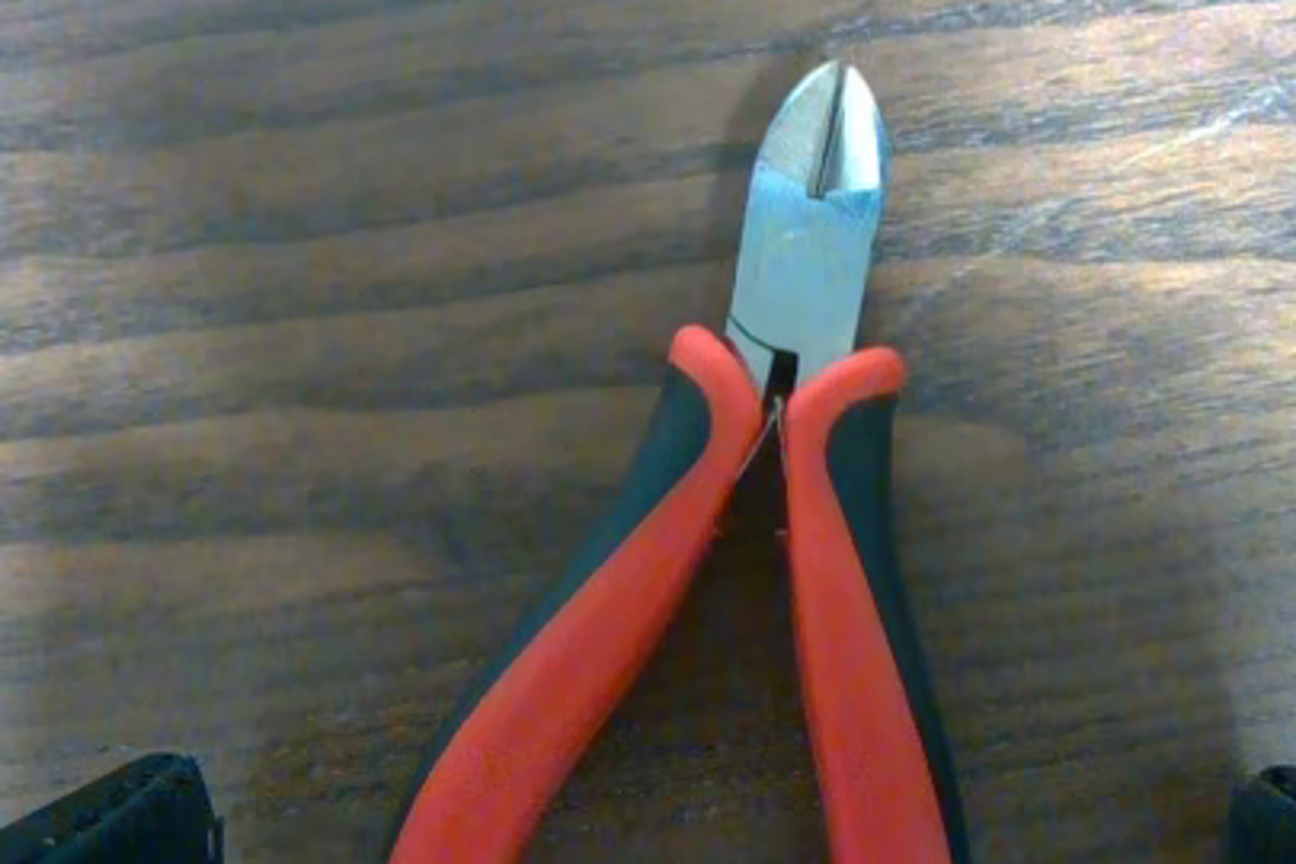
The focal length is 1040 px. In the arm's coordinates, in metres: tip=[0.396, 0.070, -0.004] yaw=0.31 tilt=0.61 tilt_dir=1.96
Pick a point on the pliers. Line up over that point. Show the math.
Pliers: pixel (785, 382)
Spot straight below the gripper: (718, 807)
Gap right in the picture ~ 0.006 m
Gap up in the picture ~ 0.042 m
Picture right, in the arm's axes = (cos(yaw), sin(yaw)) = (cos(0.31), sin(0.31)) = (0.952, 0.305)
Picture up, in the arm's axes = (-sin(yaw), cos(yaw)) = (-0.305, 0.952)
Move = gap right * picture right + gap up * picture up = 0.006 * (0.952, 0.305) + 0.042 * (-0.305, 0.952) = (-0.007, 0.042) m
New position = tip + move = (0.396, 0.070) + (-0.007, 0.042) = (0.389, 0.112) m
Distance to move = sqrt((-0.007)**2 + 0.042**2) = 0.043 m
Lined up to begin with (within 0.02 m)? 0.043 >= 0.02, so no
